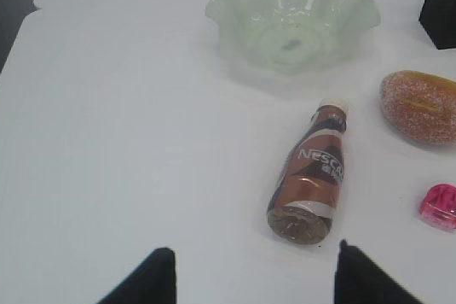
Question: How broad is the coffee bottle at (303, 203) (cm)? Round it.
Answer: roughly 5 cm

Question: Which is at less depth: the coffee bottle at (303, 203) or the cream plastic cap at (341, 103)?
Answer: the coffee bottle

